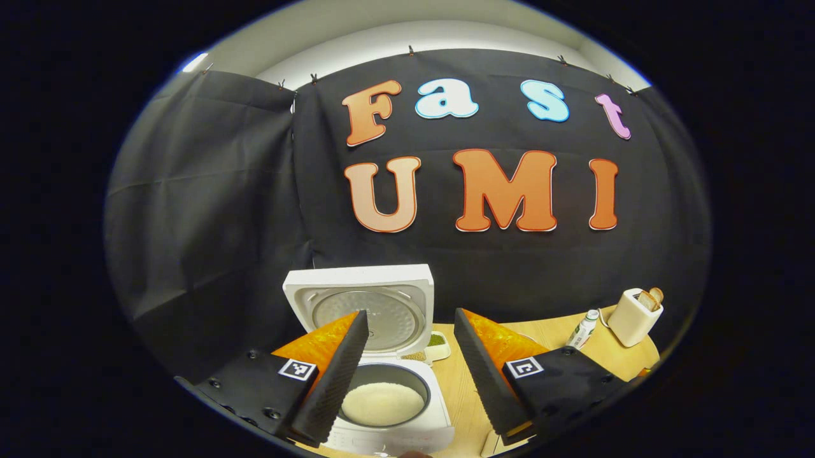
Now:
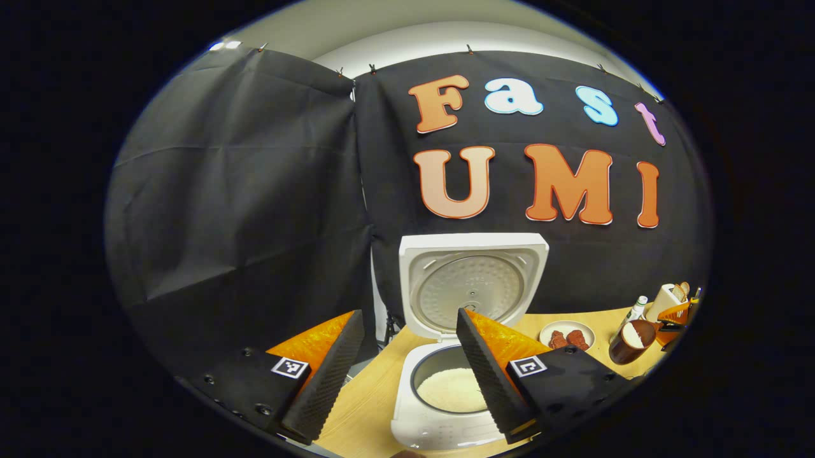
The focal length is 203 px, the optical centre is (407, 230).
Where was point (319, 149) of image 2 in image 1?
[253, 170]
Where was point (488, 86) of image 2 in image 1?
[421, 90]
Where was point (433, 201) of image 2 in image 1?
[365, 216]
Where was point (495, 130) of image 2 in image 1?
[425, 137]
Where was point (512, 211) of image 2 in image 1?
[443, 222]
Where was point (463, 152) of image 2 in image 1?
[390, 164]
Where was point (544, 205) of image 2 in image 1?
[475, 215]
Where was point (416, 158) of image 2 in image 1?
[347, 172]
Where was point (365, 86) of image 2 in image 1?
[304, 98]
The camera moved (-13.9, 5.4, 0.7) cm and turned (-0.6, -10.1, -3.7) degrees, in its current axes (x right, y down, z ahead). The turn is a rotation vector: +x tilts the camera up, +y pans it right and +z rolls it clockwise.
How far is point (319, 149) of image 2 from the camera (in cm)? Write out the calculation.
Same point in image 1: (253, 170)
Lens distortion: too large to triangulate
Depth ≈ 73.9 cm
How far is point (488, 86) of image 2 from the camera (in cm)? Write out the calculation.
Same point in image 1: (421, 90)
Lens distortion: too large to triangulate
Depth ≈ 60.5 cm
